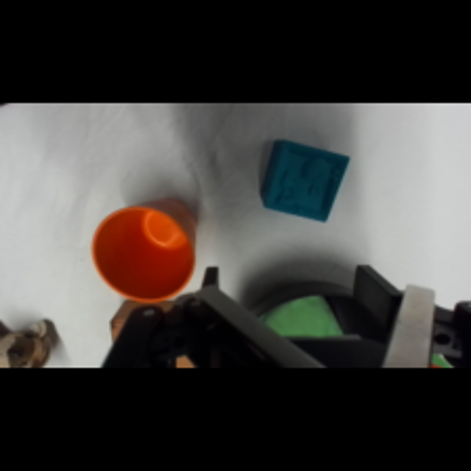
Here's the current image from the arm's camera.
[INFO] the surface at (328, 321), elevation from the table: 3.5 cm.
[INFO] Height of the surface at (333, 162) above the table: 4.9 cm.
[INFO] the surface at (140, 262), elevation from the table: 3.6 cm.
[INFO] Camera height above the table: 25.8 cm.
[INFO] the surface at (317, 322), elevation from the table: 3.3 cm.
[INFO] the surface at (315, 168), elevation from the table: 5.2 cm.
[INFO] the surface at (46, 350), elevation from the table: 2.3 cm.
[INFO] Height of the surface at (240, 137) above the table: 0.0 cm.
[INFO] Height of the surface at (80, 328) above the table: 0.0 cm.
